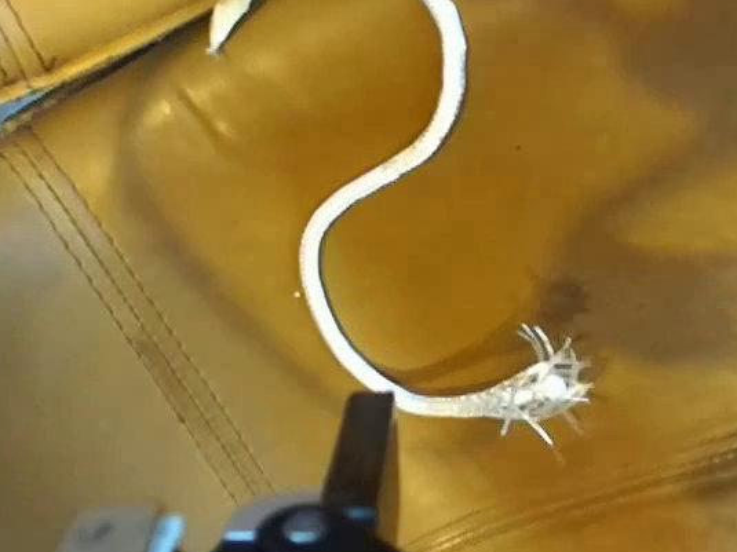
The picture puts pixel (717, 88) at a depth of 11.4 in.
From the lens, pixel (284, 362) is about 14.0 in away.
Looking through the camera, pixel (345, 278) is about 13.6 in away.
